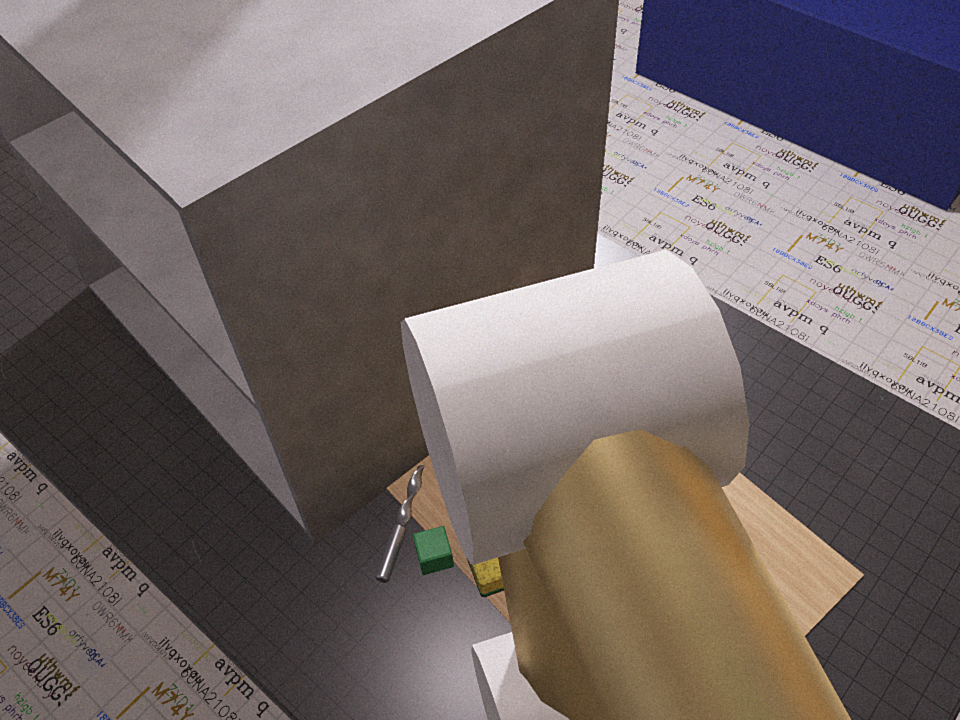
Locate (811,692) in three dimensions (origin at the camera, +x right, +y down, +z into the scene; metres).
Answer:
(0.107, 0.107, 0.295)

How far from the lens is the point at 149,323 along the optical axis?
0.881 metres

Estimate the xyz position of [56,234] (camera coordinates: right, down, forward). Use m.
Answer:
(-0.451, -0.134, 0.973)

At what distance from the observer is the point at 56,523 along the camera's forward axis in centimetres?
146.3

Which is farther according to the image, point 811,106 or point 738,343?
point 811,106

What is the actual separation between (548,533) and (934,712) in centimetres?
47.2

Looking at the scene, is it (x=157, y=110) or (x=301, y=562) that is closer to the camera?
(x=157, y=110)

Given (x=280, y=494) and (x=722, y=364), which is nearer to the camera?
(x=722, y=364)

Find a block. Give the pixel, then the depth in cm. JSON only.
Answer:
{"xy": [433, 550], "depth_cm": 70.5}

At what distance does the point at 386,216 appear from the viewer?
561 millimetres

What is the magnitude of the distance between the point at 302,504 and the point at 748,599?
1.467 ft

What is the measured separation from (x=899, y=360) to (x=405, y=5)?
1324 mm

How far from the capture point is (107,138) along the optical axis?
0.490 metres

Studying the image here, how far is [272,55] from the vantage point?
0.527 m

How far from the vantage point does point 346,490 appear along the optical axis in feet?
2.379

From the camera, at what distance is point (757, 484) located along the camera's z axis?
2.496ft

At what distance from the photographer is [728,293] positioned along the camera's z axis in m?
1.710

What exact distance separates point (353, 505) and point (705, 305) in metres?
0.471
